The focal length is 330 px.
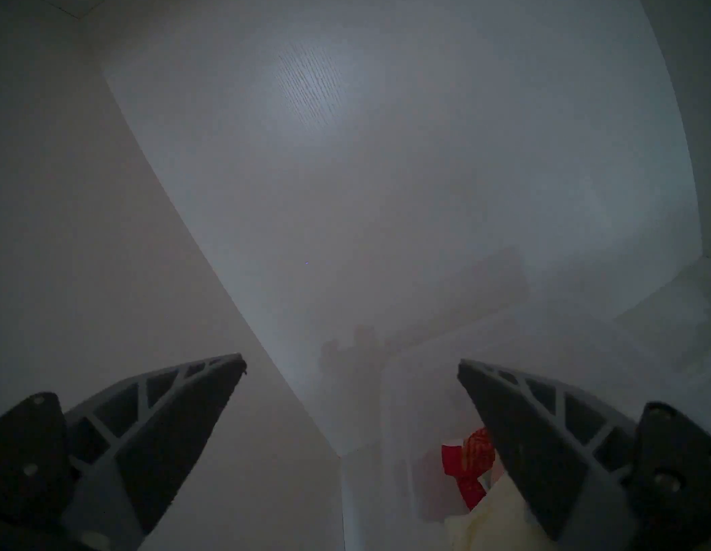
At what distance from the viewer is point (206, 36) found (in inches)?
16.84

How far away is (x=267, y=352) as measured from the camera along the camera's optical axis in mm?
584

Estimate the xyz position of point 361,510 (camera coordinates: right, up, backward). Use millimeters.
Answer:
(11, -407, -535)

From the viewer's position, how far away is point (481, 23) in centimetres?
46.1

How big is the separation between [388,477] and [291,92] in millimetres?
648

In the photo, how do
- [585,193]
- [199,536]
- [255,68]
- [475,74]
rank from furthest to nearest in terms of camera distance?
[585,193] > [475,74] > [255,68] > [199,536]

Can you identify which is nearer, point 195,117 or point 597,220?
point 195,117

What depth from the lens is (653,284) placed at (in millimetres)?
633

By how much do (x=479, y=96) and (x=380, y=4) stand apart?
0.685 ft

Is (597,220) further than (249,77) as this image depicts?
Yes

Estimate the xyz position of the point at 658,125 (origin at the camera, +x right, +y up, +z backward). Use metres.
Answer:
(0.606, 0.297, -0.533)

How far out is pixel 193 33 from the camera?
0.424 metres

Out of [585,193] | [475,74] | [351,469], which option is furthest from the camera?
[351,469]

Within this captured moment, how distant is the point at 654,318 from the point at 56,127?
1011mm

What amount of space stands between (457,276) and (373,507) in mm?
426

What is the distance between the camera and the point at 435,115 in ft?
1.632

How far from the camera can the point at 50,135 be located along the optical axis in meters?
0.280

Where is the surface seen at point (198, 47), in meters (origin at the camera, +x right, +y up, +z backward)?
(-0.233, 0.340, -0.431)

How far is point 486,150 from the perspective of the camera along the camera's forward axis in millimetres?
521

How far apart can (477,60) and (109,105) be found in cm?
56.8

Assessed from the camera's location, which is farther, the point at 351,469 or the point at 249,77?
the point at 351,469

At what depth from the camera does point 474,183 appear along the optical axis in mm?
535

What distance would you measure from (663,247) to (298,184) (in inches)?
30.17
